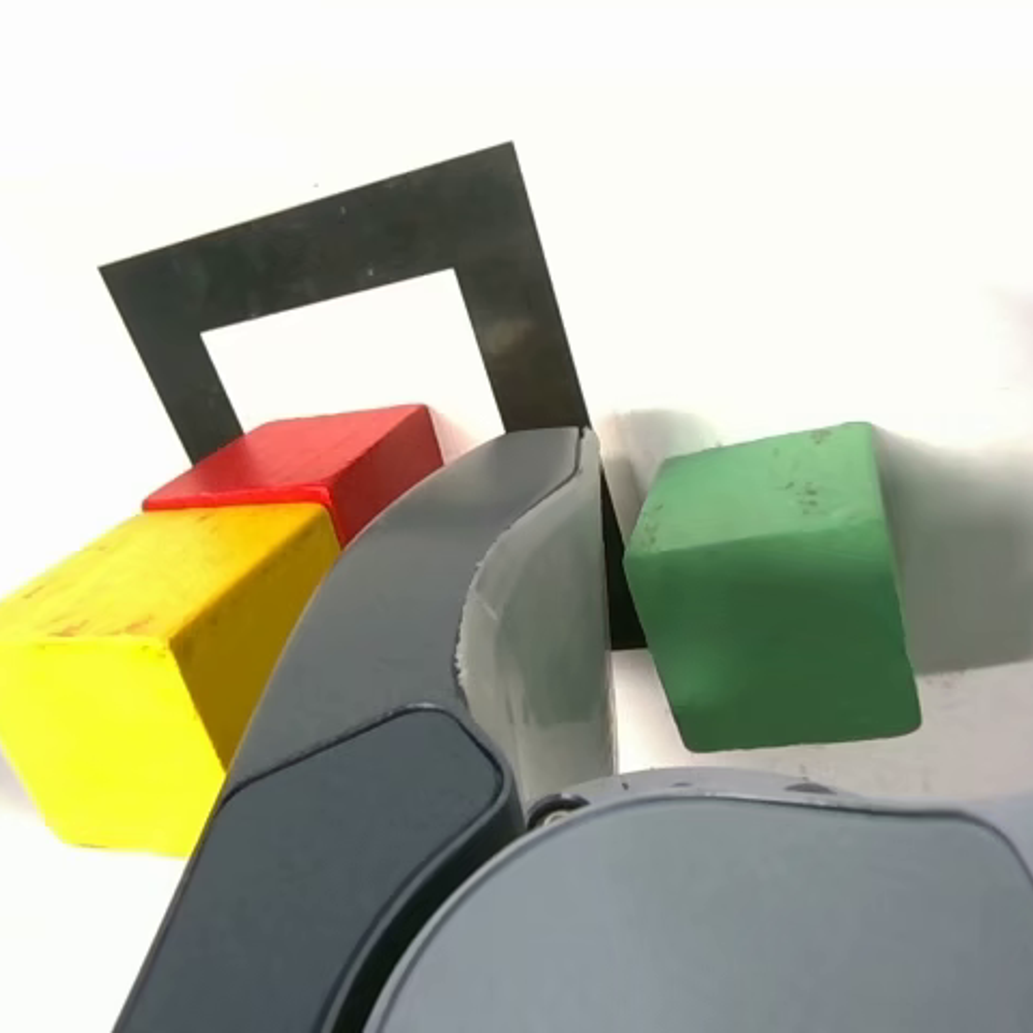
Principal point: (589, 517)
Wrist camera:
**Question:** Give the black strip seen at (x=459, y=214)'s coordinates in the camera frame, in metres, with axes x right, y down, z forward.
**Answer:** (-0.024, -0.055, 0.153)

